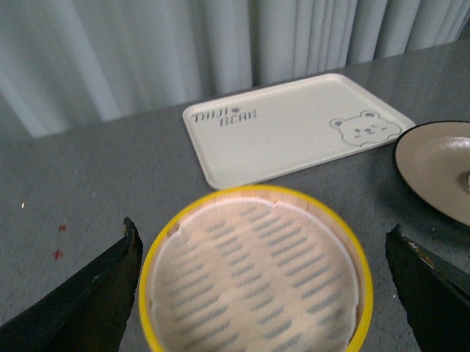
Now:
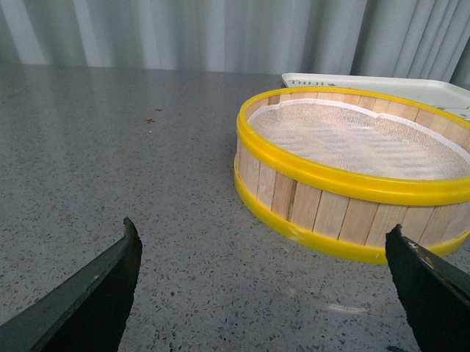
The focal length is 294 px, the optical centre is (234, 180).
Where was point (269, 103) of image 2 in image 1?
[169, 235]
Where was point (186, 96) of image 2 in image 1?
[88, 185]
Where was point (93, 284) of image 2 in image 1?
on the gripper
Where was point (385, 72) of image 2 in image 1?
[285, 73]
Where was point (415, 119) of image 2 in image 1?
[307, 209]
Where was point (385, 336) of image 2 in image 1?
out of view
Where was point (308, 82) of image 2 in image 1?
[211, 113]
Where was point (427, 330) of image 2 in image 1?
on the gripper
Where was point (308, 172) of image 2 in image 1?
out of view
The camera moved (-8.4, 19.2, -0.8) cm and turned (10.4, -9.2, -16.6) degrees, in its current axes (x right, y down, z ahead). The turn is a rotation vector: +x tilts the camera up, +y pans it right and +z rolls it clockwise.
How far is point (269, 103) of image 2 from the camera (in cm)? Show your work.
Match in image 1: (169, 235)
Lens distortion: small
Without the rotation = (169, 235) rotated by (-10.4, 9.2, 16.6) degrees = (194, 275)
Shift in y = 275 - 103 = 172 px
Pixels from centre = 275 - 180 = 95 px
Depth = (focal length × move down - pixels from centre × move ahead) / shift = (294 × 19.2 - 95 × (-0.8)) / 172 = (5644.8 - (-76)) / 172 = 5720.8 / 172 = 33.3 cm
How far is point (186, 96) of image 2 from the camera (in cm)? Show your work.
Match in image 1: (88, 185)
Lens distortion: small
Without the rotation = (88, 185) rotated by (-10.4, 9.2, 16.6) degrees = (139, 203)
Shift in y = 203 - 96 = 107 px
Pixels from centre = 203 - 180 = 23 px
Depth = (focal length × move down - pixels from centre × move ahead) / shift = (294 × 19.2 - 23 × (-0.8)) / 107 = (5644.8 - (-18.4)) / 107 = 5663.2 / 107 = 52.9 cm
